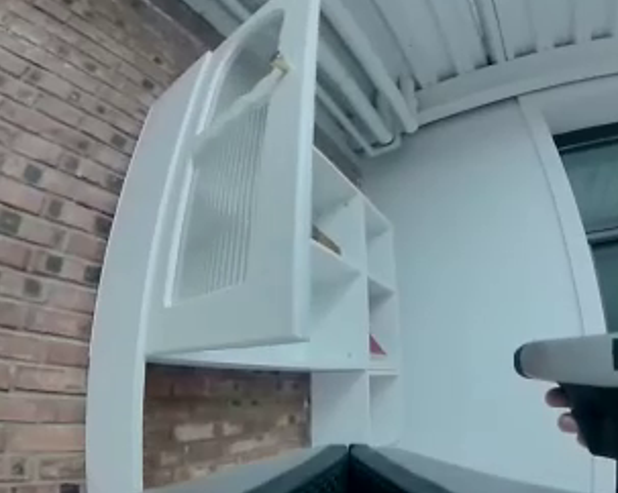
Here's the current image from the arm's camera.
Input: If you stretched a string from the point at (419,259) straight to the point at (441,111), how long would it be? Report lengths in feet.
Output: 3.1
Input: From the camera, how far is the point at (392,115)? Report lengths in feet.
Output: 5.6
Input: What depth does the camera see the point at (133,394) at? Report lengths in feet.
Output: 1.2
